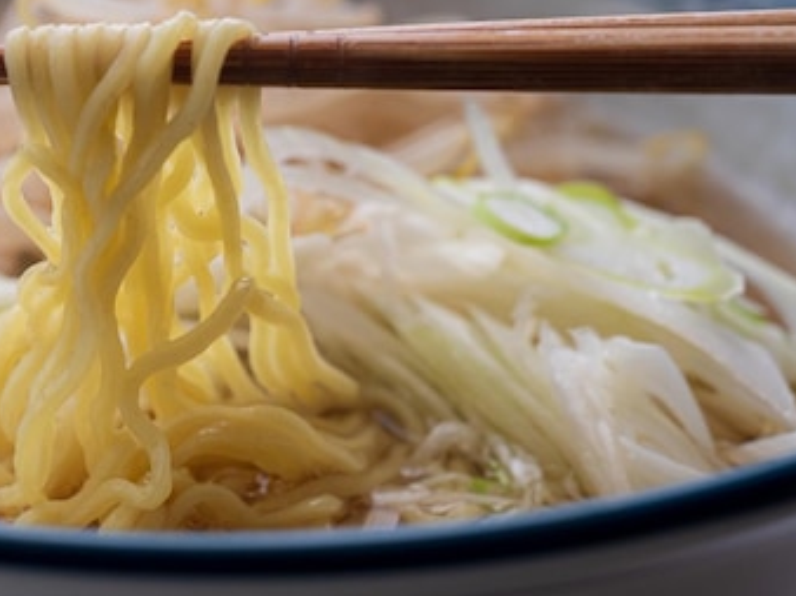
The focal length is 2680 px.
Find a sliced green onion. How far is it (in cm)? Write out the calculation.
Position in the image: (519, 217)
Opposite edges: (474, 201), (564, 234)
Apparent size = sqrt((564 - 474)**2 + (234 - 201)**2) = 96 px
Actual size ~ 1.3 cm
Distance = focal length * actual size / apparent size = 2680 * 1.3 / 96 = 36.3 cm
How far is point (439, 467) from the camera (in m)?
0.352
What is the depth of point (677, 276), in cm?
36.4
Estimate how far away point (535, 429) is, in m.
0.347
